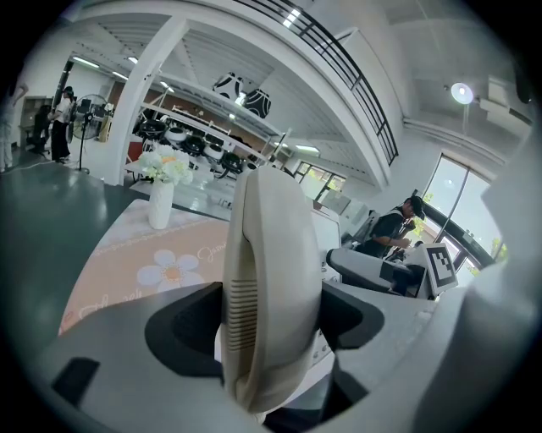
Question: Say the depth of the tape measure. I need it in feet. Format: JSON
Answer: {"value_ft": null}

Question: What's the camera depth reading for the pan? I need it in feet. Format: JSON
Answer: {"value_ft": null}

Question: In this picture, how far from the camera is the handset? I need it in feet. Format: JSON
Answer: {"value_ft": 0.2}

